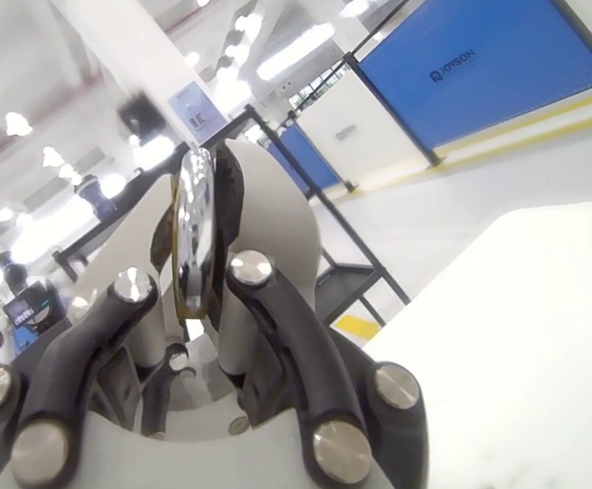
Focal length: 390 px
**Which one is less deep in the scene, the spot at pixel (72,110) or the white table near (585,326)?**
The white table near (585,326)

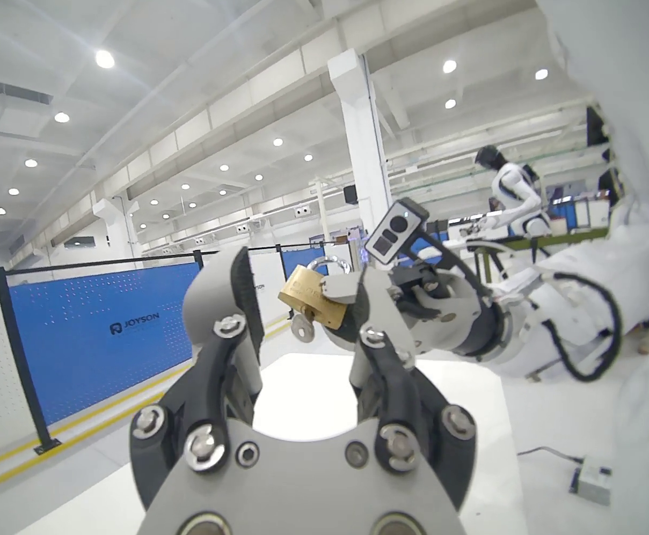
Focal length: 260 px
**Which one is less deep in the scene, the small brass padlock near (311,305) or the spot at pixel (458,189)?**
The small brass padlock near (311,305)

